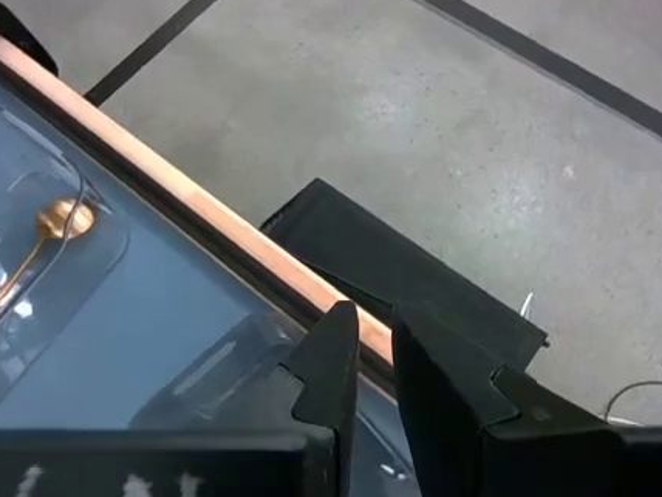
I need to know if pixel (594, 93) is closer than 70 cm to the camera. Return a boolean.
False
Where along the depth axis is pixel (251, 161), counting from the camera? Reply in plain English.
The estimated depth of pixel (251, 161) from the camera is 143.2 cm.
Camera-wise, pixel (539, 381) or pixel (356, 98), which is closer? Reply in plain English.
When pixel (539, 381) and pixel (356, 98) are compared by distance to the camera, the closer is pixel (539, 381).
